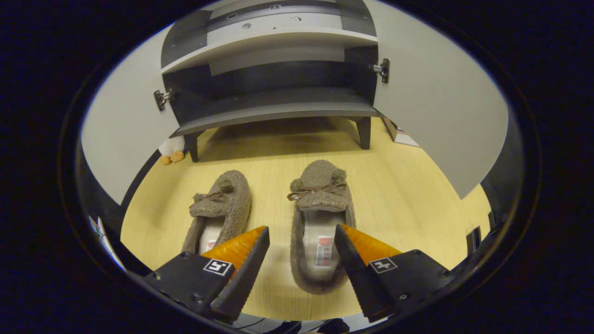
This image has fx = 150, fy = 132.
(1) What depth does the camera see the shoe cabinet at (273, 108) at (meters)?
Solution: 0.27 m.
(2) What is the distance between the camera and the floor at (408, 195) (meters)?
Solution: 0.24 m.
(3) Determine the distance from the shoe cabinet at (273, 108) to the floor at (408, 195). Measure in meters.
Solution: 0.34 m.
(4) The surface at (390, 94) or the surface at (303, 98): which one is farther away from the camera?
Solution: The surface at (303, 98).
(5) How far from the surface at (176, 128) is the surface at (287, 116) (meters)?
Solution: 0.26 m.
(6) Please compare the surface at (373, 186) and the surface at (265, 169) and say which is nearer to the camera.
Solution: The surface at (373, 186).
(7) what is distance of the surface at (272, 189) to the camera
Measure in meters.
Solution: 0.28 m.
